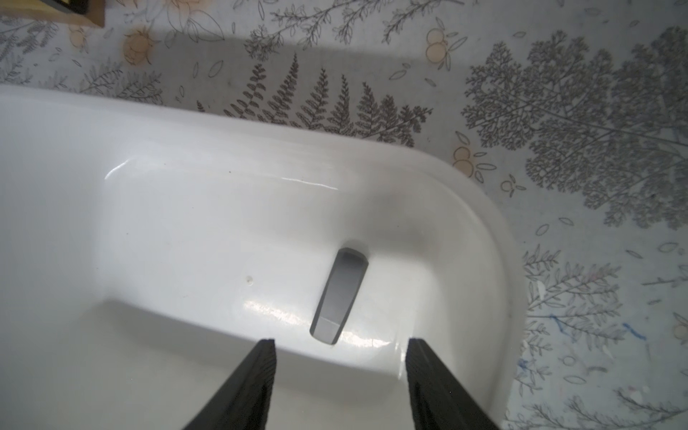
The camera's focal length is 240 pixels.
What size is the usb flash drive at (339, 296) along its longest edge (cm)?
~5.9 centimetres.
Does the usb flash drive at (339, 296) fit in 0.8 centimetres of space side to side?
No.
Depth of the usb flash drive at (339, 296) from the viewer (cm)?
~14.4 centimetres.
